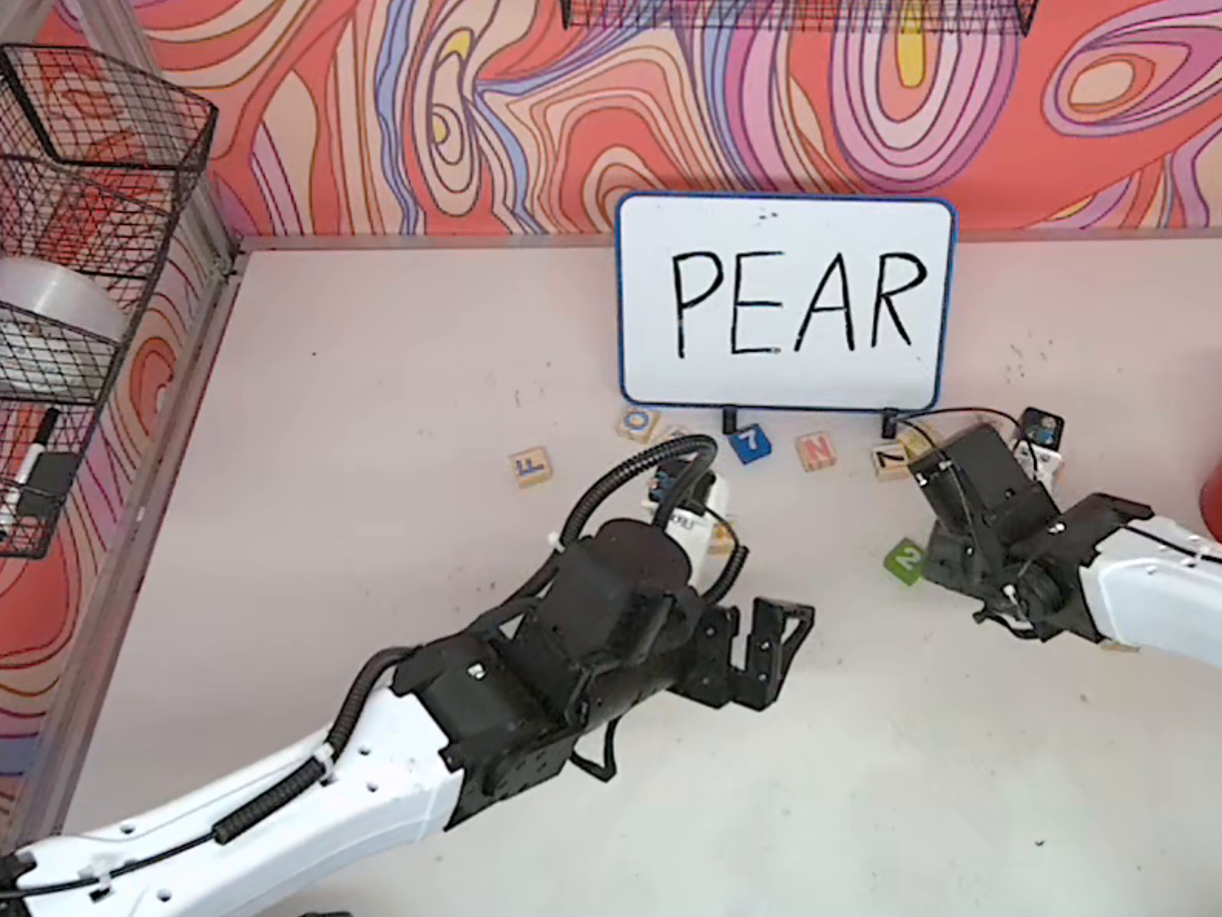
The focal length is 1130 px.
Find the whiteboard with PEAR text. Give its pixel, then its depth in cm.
(761, 303), 102.6 cm
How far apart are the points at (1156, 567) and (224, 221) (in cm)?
102.0
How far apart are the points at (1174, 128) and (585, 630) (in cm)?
87.9
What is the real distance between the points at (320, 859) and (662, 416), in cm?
61.7
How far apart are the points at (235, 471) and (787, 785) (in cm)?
83.2
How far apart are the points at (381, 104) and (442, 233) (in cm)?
17.2
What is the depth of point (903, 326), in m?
1.02
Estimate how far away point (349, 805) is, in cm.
50.2
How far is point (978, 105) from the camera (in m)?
1.15
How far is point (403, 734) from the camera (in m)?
0.54
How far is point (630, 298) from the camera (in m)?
1.02
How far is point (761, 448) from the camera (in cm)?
105.0
